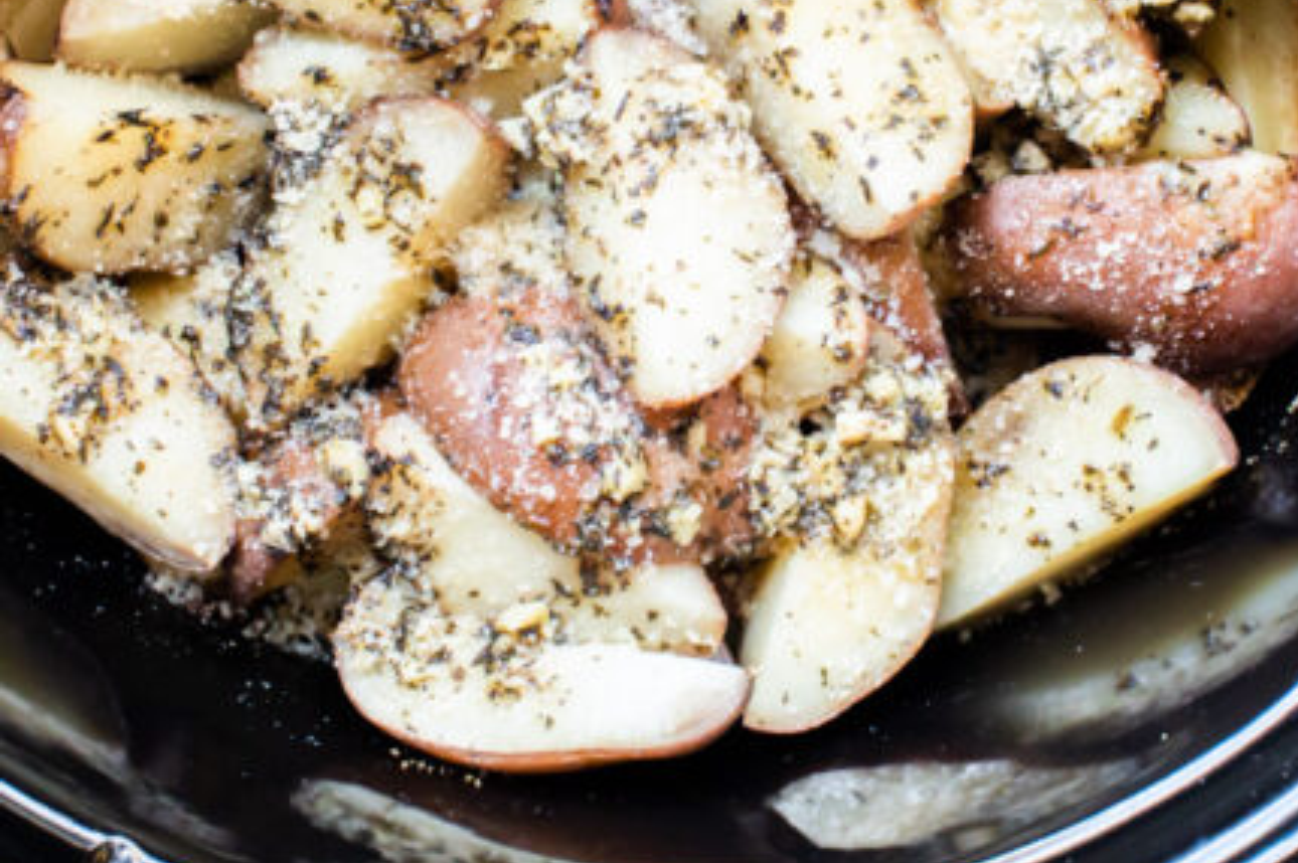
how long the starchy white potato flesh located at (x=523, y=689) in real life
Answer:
Estimated 6.2 cm.
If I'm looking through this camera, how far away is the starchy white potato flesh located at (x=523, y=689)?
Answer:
The depth is 47.2 cm.
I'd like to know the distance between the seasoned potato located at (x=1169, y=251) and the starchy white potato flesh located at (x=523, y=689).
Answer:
The distance is about 12.3 cm.
